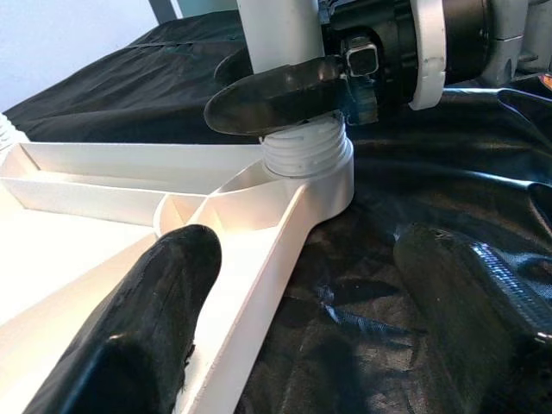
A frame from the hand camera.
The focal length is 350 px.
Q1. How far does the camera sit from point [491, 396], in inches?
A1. 2.5

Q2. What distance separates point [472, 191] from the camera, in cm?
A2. 20.5

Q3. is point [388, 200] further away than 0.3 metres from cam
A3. no

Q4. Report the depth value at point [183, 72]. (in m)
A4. 0.523

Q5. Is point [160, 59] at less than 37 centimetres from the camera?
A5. no

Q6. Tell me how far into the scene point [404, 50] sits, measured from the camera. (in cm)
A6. 14.2

